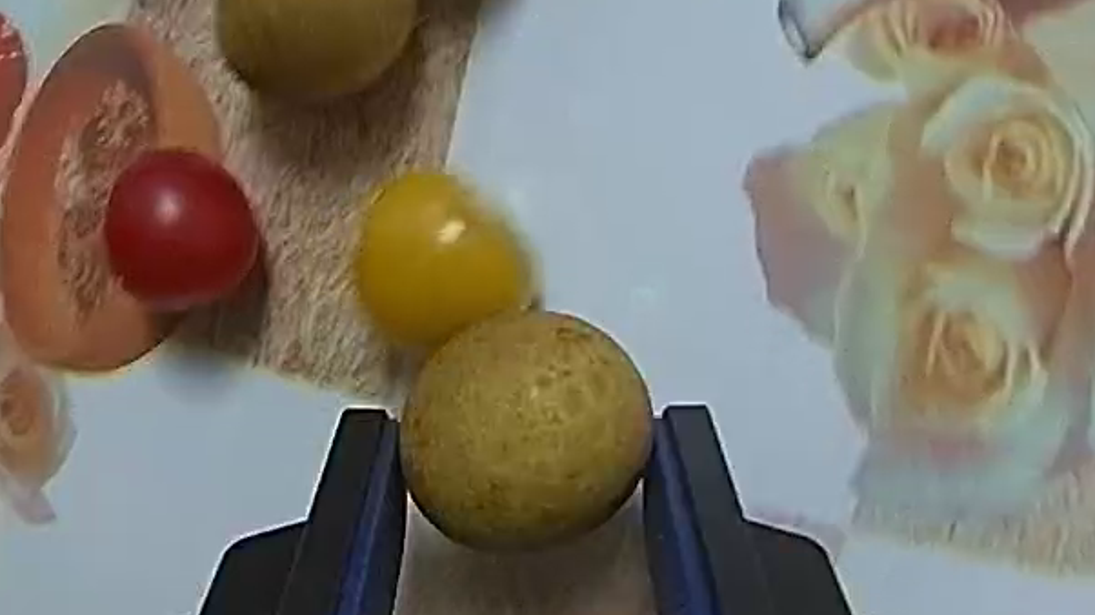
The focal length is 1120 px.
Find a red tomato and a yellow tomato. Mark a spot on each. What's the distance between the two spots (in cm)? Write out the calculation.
Red tomato: at (177, 224), depth: about 14.1 cm
Yellow tomato: at (439, 257), depth: about 13.4 cm
Offset in the image plane: about 3.5 cm
Depth offset = 14.1 - 13.4 = 0.7 cm
Distance = sqrt(offset in the image plane^2 + depth offset^2) = sqrt(3.5^2 + 0.7^2) = 3.6 cm
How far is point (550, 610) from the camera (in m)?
0.142
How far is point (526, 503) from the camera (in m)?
0.108
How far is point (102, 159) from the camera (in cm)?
16.4
